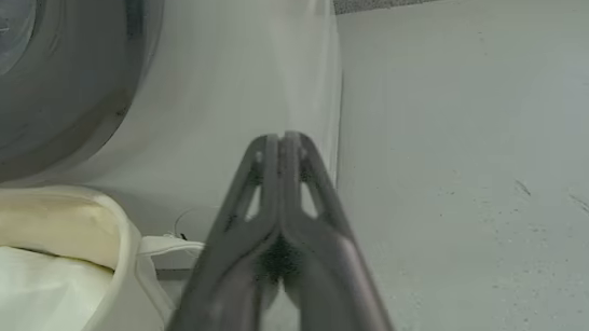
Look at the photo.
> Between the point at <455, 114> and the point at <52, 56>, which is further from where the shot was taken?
the point at <455, 114>
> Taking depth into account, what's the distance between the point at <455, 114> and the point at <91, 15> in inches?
about 23.5 inches
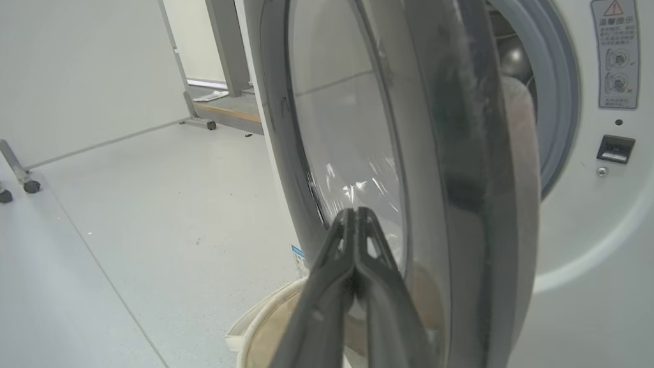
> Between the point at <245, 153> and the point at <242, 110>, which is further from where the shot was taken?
the point at <242, 110>
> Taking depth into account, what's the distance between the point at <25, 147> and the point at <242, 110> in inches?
about 44.8 inches
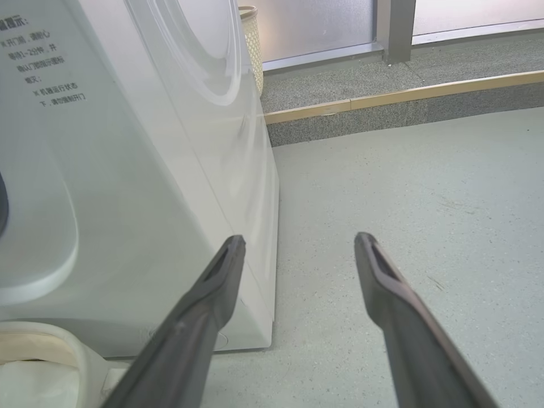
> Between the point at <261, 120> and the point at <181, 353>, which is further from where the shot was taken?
the point at <261, 120>
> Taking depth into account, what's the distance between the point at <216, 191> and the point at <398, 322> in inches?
about 10.0 inches
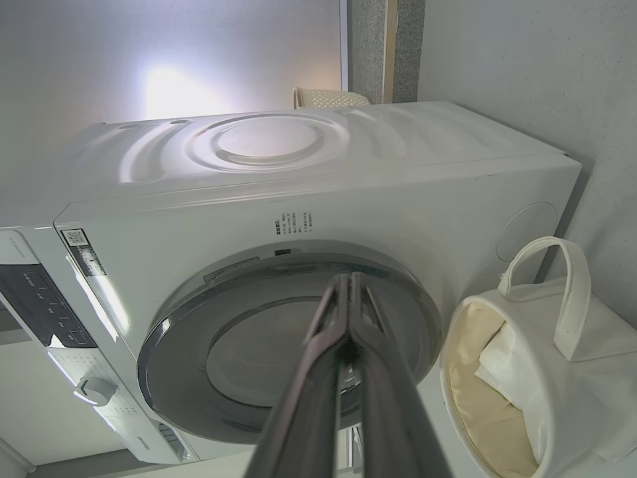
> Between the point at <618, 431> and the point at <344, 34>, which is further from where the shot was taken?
the point at <344, 34>
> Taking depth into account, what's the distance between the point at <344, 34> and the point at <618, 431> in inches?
about 50.3 inches
